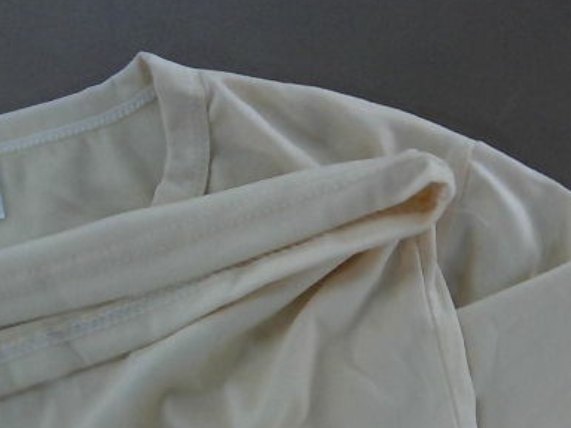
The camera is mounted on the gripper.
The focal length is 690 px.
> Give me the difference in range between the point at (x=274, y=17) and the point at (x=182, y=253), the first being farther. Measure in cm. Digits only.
4.0
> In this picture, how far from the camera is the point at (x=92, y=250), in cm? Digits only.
24.9
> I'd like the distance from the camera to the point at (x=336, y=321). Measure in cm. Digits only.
24.7
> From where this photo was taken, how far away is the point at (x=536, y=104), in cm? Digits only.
27.0
